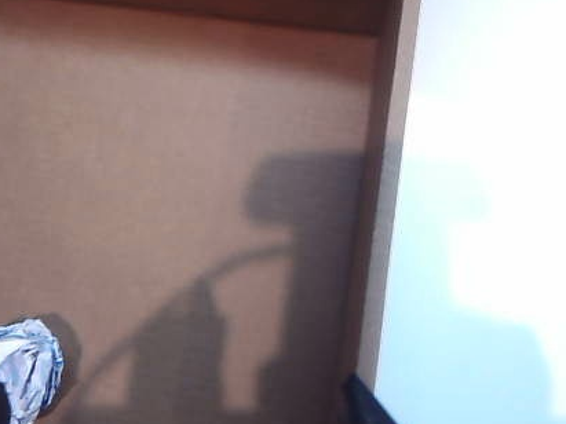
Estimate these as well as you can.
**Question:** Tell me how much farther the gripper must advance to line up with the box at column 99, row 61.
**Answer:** The gripper's remaining advance to be level with the box at column 99, row 61 is 0.173 m.

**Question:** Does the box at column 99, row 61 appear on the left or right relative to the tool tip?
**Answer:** The lateral correction needed for the box at column 99, row 61 is to the left.

